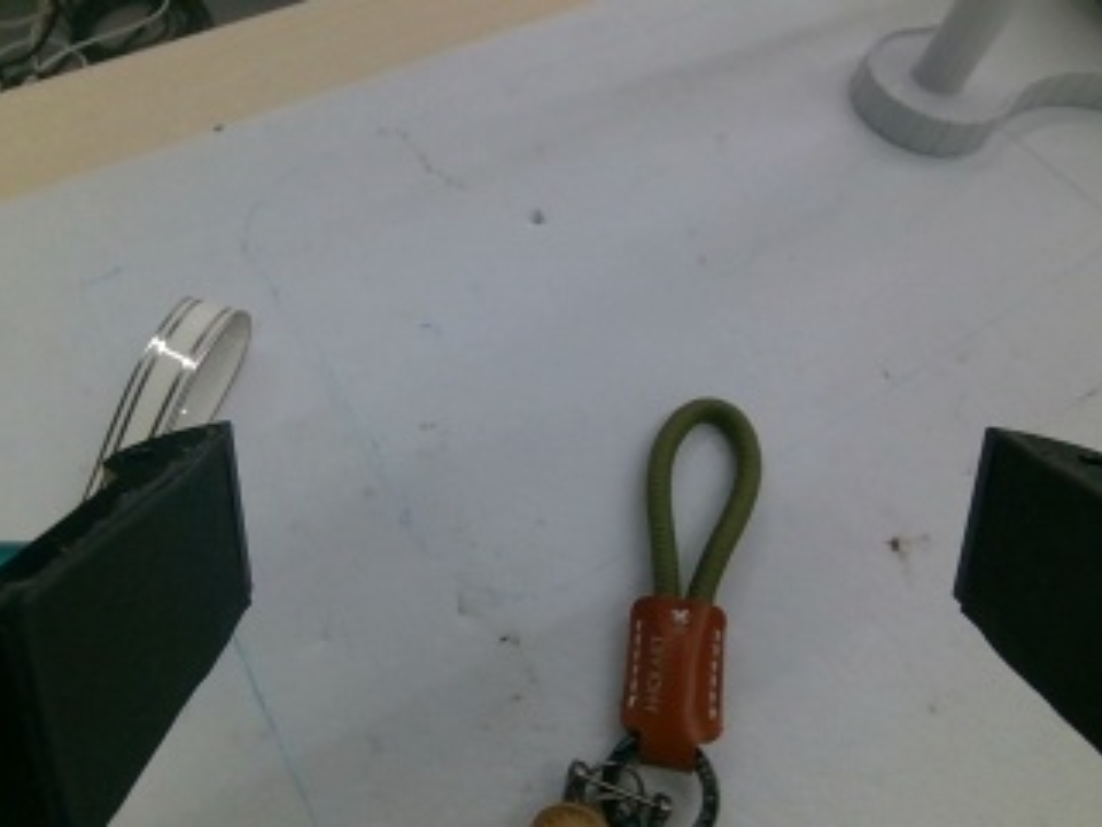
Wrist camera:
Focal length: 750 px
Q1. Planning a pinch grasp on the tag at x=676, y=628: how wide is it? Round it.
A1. 0.02 metres

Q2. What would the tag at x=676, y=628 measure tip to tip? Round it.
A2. 0.04 metres

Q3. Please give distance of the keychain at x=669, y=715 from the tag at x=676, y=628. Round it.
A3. 0.02 metres

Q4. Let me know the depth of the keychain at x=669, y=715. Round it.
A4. 0.18 metres

